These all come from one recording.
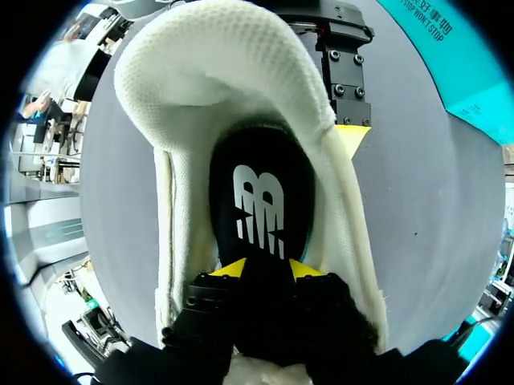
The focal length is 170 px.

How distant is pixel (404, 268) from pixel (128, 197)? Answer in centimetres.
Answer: The vector from pixel (128, 197) to pixel (404, 268) has a length of 31.8 centimetres.
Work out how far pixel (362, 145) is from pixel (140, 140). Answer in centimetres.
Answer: Measured point to point, pixel (362, 145) and pixel (140, 140) are 23.0 centimetres apart.
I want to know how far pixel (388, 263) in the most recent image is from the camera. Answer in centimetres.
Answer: Pixel (388, 263) in the most recent image has a depth from the camera of 11.8 centimetres.
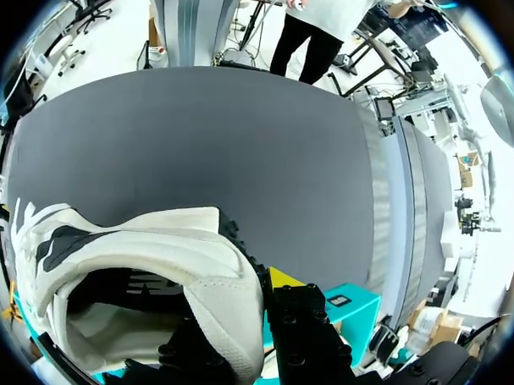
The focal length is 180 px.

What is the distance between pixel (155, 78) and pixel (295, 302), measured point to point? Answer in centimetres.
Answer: Pixel (155, 78) and pixel (295, 302) sit about 55.9 centimetres from each other.
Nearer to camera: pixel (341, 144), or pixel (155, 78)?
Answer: In the depth comparison of pixel (341, 144) and pixel (155, 78), the closer one is pixel (155, 78).
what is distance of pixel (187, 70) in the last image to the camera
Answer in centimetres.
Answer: Judging by eye, pixel (187, 70) in the last image is 39.1 centimetres from the camera.
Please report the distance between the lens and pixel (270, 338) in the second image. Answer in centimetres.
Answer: In camera coordinates, pixel (270, 338) in the second image has a depth of 25.7 centimetres.
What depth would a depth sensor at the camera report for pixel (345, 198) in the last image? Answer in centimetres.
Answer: The camera depth at pixel (345, 198) in the last image is 49.2 centimetres.
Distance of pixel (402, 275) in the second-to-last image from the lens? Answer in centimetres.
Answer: Pixel (402, 275) in the second-to-last image lies at roughly 11.5 centimetres from the camera.
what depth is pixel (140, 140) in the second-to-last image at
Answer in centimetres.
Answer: The distance from the camera to pixel (140, 140) in the second-to-last image comes out to 14.9 centimetres.
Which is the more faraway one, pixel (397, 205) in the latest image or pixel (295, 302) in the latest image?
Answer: Between pixel (397, 205) in the latest image and pixel (295, 302) in the latest image, the one lying at greater depth is pixel (397, 205) in the latest image.
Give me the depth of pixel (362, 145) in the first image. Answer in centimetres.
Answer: Measured from the camera, pixel (362, 145) in the first image is 11.6 centimetres away.
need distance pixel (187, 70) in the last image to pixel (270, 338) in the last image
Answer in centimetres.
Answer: The distance from pixel (187, 70) in the last image to pixel (270, 338) in the last image is 67.6 centimetres.
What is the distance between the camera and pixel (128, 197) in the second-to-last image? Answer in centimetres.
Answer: The distance between the lens and pixel (128, 197) in the second-to-last image is 15.8 centimetres.
